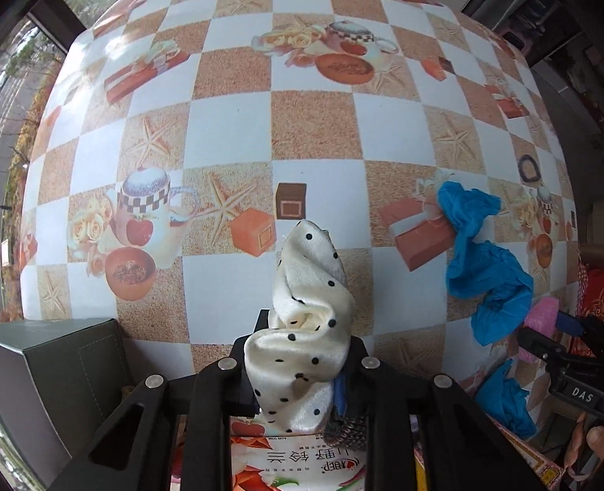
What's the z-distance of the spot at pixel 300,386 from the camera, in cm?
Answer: 6.7 centimetres
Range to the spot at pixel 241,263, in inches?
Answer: 6.1 inches
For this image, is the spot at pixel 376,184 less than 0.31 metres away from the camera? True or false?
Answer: True
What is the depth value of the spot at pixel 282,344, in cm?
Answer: 7.1 centimetres
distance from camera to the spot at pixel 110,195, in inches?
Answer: 5.9 inches
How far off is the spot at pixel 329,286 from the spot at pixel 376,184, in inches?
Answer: 4.4 inches
